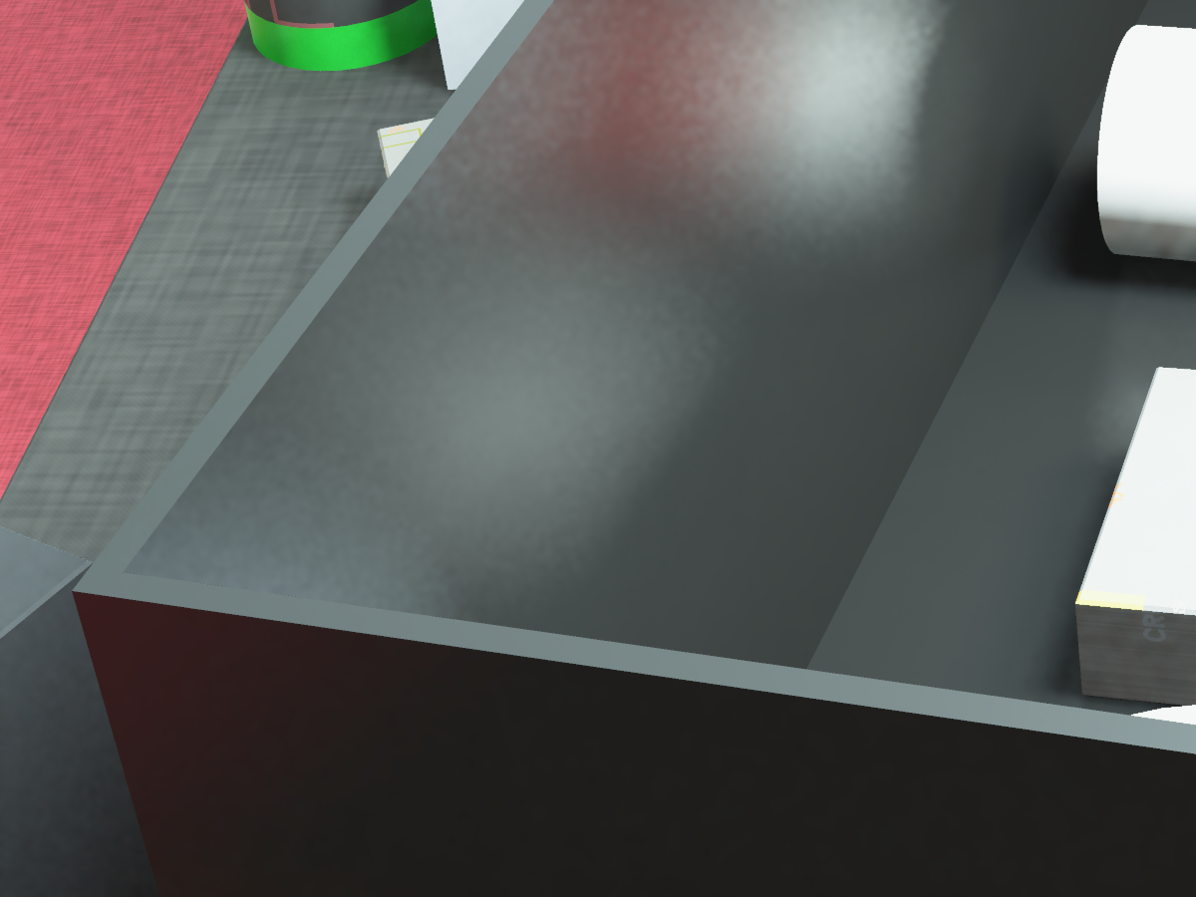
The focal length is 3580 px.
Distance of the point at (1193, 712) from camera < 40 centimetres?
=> no
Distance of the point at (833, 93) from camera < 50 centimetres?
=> no
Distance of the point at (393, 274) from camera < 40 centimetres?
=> no
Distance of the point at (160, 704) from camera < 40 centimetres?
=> no
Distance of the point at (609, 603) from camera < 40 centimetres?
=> no
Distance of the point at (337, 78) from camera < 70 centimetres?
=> no
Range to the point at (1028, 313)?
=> It's about 93.1 centimetres away.
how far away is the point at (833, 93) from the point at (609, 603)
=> Roughly 15.2 centimetres in a straight line.
